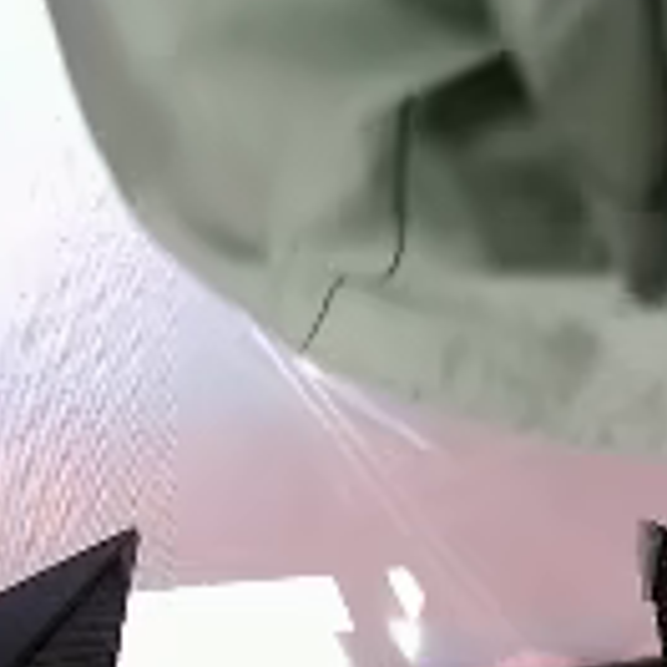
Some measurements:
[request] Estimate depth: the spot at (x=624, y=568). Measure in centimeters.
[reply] 37.0cm.
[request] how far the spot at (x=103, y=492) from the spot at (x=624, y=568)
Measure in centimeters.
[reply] They're about 16.8cm apart.
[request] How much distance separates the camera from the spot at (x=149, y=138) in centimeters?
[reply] Its depth is about 25.8cm.
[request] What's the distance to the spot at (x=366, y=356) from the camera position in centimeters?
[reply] Looks like 30.0cm.
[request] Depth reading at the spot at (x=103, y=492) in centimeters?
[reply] Approximately 29.3cm.
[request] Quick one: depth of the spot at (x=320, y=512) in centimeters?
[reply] The spot at (x=320, y=512) sits about 31.8cm away.
